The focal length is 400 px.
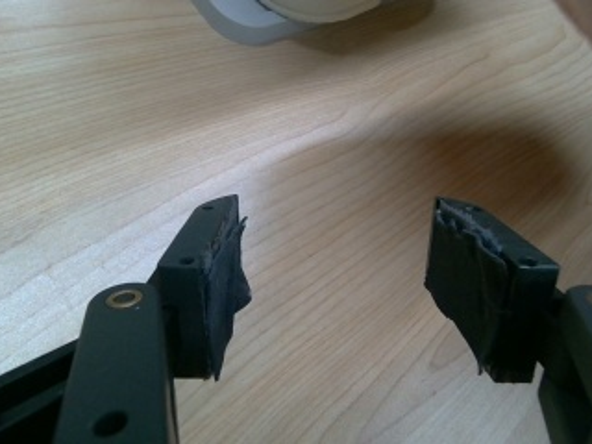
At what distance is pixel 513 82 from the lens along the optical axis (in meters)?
0.302

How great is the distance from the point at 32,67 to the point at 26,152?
41 mm

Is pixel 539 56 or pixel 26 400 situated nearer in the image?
pixel 26 400

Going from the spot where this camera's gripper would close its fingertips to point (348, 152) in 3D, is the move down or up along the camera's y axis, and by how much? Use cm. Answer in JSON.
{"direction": "up", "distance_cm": 3.9}

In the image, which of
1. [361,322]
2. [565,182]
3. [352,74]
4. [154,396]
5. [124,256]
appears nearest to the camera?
[154,396]

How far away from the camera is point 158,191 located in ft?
0.542

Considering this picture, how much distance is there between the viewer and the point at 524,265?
0.240 feet

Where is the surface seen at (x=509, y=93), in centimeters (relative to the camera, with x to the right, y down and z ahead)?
(15.7, -9.5, 29.4)

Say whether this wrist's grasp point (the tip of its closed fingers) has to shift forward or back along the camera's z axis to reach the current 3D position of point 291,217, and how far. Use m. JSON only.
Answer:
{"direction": "forward", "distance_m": 0.073}

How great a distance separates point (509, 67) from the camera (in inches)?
12.13

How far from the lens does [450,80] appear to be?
27.3 cm

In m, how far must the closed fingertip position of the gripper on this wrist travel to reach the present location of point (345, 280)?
0.075

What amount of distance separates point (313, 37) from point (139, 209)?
0.490 feet

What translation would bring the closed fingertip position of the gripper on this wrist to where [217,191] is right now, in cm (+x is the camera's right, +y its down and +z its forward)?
(-4.4, -1.5, 6.4)

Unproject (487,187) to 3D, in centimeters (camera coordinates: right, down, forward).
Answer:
(11.7, -2.1, 24.4)

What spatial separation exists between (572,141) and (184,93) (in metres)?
0.284

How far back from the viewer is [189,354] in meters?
0.078

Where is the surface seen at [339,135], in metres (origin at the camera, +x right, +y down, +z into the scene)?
(0.023, -0.046, 0.215)

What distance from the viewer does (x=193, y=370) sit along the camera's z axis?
7.9 cm

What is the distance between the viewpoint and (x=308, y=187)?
0.637 ft

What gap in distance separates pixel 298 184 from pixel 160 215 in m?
0.066

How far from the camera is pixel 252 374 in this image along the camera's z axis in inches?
5.95

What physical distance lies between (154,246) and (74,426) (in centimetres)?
11.3

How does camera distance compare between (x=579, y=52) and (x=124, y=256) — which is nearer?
(x=124, y=256)

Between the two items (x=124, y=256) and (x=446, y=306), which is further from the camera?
(x=124, y=256)

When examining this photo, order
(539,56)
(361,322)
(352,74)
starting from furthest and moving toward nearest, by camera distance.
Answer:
(539,56), (352,74), (361,322)

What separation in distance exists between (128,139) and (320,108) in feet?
0.331
